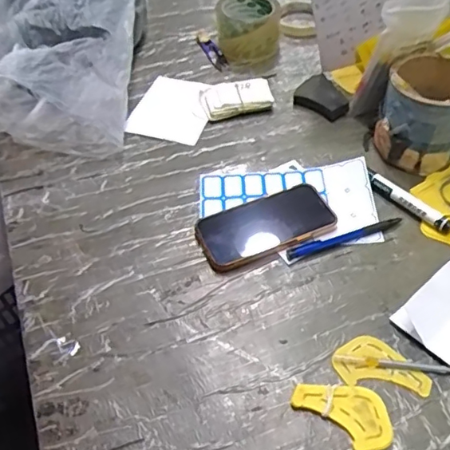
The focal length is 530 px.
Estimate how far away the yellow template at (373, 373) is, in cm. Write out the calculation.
Opposite edges: (331, 365), (432, 381)
True span parallel to the image plane: about 9.4 cm
Span in pixels = sqrt((432 - 331)^2 + (381 - 365)^2) = 102 px
Depth = focal length * true span / span in pixels = 530 * 9.4 / 102 = 48.8 cm
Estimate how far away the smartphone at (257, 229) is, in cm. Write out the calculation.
Opposite edges: (202, 251), (326, 203)
True span parallel to the image plane: about 14.7 cm
Span in pixels = sqrt((326 - 202)^2 + (251 - 203)^2) = 133 px
Depth = focal length * true span / span in pixels = 530 * 14.7 / 133 = 58.6 cm
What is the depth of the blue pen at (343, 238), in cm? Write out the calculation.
Opposite edges: (286, 255), (401, 220)
True span parallel to the image plane: about 13.2 cm
Span in pixels = sqrt((401 - 286)^2 + (255 - 220)^2) = 120 px
Depth = focal length * true span / span in pixels = 530 * 13.2 / 120 = 58.3 cm
